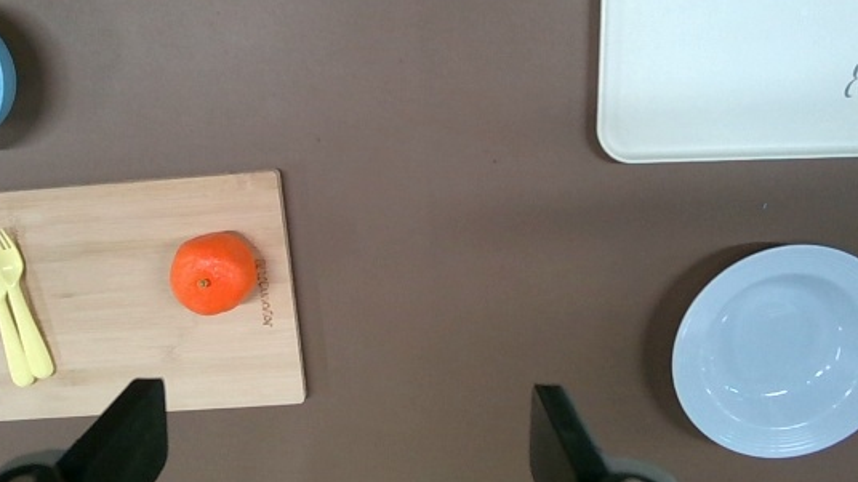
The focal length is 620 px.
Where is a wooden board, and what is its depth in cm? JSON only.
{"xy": [98, 245], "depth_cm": 59.7}
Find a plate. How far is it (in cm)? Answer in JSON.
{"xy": [785, 357], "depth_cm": 62.0}
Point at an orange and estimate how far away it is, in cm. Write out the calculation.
Pixel: (215, 265)
Opposite edges: (170, 273), (256, 273)
Apparent span = 256 − 170 = 86 px
Real span ≈ 7.5 cm
Depth = focal length × real span ÷ apparent span = 620 × 7.5 ÷ 86 = 54.1 cm
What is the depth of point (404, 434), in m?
0.646
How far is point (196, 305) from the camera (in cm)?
54.6
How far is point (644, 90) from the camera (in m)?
0.572
